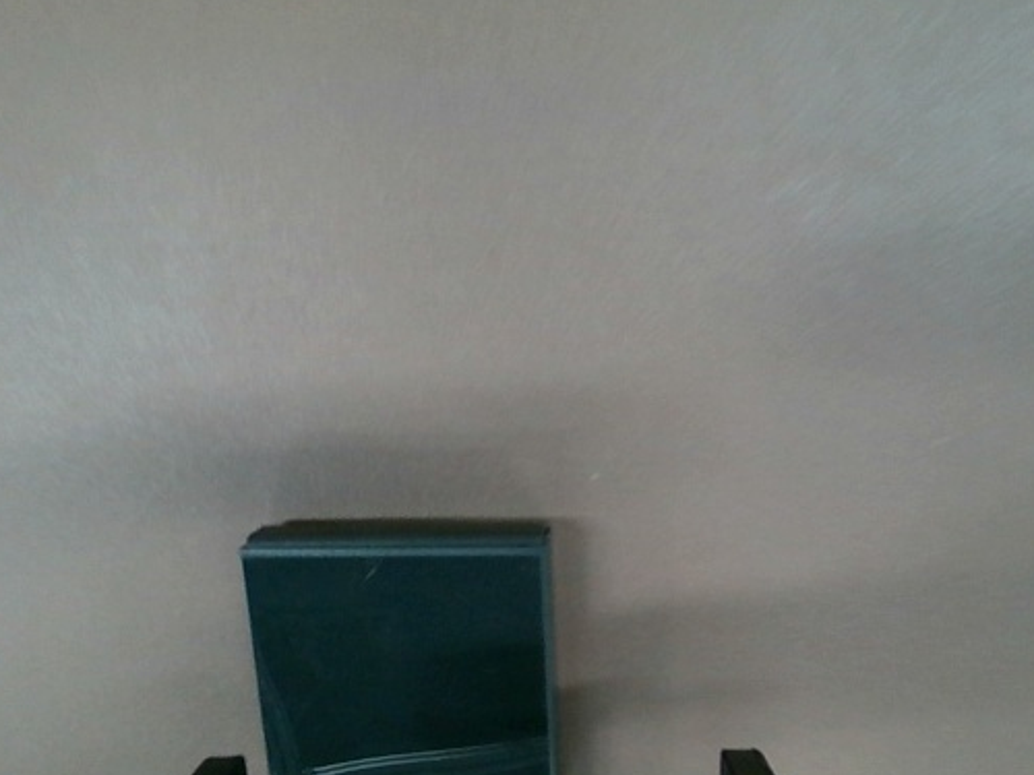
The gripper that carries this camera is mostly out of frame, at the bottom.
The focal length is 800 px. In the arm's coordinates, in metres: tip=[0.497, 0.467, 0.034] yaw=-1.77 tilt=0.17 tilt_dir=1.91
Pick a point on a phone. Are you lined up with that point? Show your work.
Phone: at (400, 685)
Going straight down, the gripper lands at: (500, 725)
Gap right in the image ≈ -0.023 m
Gap up in the image ≈ 0.009 m
Image right, in the arm's axes = (cos(yaw), sin(yaw)) = (cos(-1.77), sin(-1.77)) = (-0.198, -0.980)
Image up, in the arm's axes = (-sin(yaw), cos(yaw)) = (0.980, -0.198)
Move = gap right × image right + gap up × image up = -0.023 × (-0.198, -0.980) + 0.009 × (0.980, -0.198) = (0.013, 0.021) m
New position = tip + move = (0.497, 0.467) + (0.013, 0.021) = (0.510, 0.488) m
Length of the move = √(0.013² + 0.021²) = 0.025 m
Lined up (within 0.02 m)? 0.025 ≥ 0.02, so no
